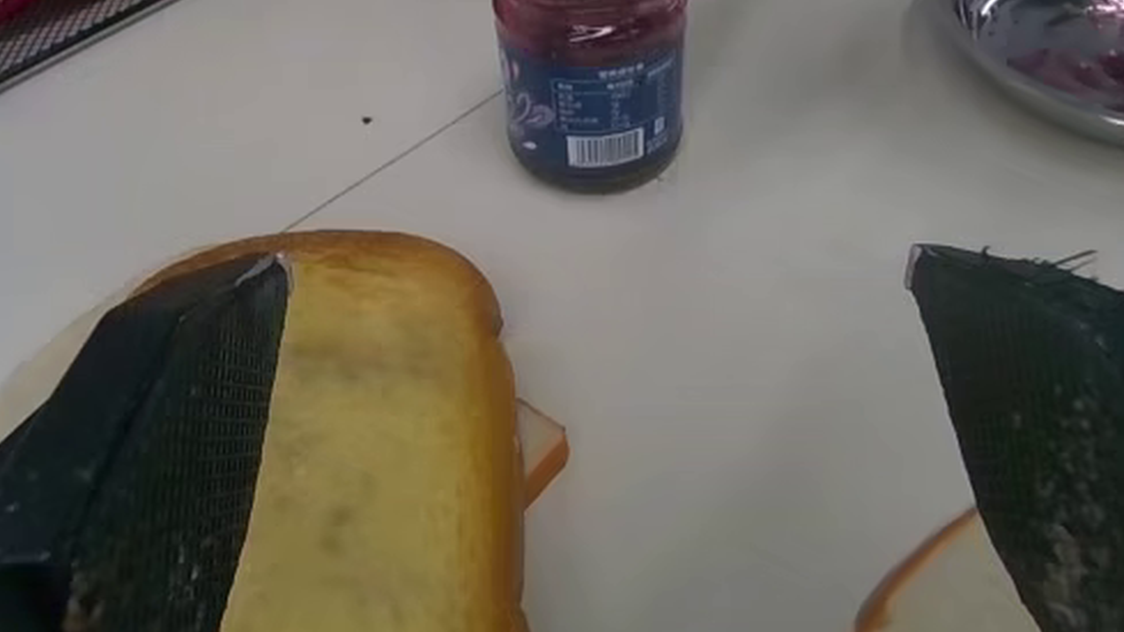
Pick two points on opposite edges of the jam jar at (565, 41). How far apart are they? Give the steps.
Actual size ≈ 5.3 cm
Edges: (497, 41), (683, 41)
Size in the image = 683 - 497 = 186 px
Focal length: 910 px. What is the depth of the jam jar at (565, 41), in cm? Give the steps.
Depth = focal length · actual size / size in the image = 910 · 5.3 / 186 = 25.9 cm
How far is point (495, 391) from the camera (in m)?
0.206
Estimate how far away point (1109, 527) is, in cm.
6.9
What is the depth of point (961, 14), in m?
0.311
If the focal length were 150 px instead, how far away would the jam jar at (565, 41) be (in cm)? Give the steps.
Depth = focal length · actual size / size in the image = 150 · 5.3 / 186 = 4.3 cm
